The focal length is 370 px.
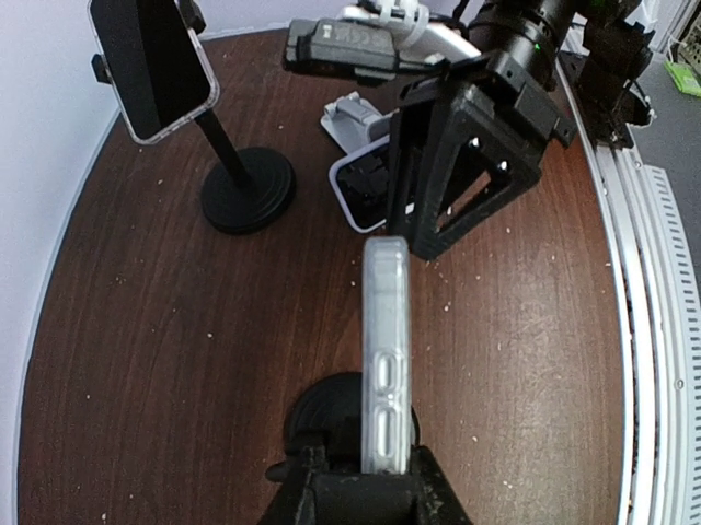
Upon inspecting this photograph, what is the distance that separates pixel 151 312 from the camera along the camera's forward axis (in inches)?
14.00

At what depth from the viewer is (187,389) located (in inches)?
12.72

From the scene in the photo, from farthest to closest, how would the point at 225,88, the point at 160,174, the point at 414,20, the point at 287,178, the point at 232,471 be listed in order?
1. the point at 225,88
2. the point at 160,174
3. the point at 287,178
4. the point at 232,471
5. the point at 414,20

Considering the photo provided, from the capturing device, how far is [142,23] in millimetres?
196

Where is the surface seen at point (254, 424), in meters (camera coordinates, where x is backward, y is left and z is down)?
(-0.308, 0.096, 0.138)

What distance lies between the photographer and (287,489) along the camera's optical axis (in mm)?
67

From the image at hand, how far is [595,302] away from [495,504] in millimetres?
217

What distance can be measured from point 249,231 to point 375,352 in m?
0.32

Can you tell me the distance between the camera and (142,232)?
15.53 inches

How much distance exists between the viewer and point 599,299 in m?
0.32

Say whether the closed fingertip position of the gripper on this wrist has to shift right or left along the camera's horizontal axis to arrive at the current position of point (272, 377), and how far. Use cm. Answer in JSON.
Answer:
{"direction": "left", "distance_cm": 8.2}

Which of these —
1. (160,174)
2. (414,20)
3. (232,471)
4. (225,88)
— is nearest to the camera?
(414,20)

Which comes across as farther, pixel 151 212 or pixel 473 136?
pixel 151 212

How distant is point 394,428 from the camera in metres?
0.08

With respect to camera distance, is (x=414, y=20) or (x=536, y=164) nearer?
(x=414, y=20)

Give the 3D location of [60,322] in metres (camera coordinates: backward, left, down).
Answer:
(-0.361, 0.382, 0.062)

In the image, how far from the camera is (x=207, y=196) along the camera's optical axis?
0.38m

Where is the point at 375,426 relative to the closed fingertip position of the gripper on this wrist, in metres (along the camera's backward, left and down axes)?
(0.017, -0.002, -0.020)

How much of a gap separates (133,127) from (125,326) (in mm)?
232

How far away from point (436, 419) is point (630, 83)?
476 millimetres

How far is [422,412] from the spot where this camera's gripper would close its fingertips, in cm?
22.5

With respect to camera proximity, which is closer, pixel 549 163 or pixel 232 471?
pixel 232 471

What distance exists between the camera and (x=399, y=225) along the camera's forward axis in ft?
0.67

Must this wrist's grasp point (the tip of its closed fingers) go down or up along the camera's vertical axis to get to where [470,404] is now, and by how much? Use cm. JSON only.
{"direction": "down", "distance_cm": 6.1}

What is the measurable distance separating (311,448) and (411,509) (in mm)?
31

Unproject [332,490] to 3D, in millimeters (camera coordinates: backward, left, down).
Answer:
(-69, 6, 46)

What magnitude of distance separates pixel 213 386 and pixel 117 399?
0.12m
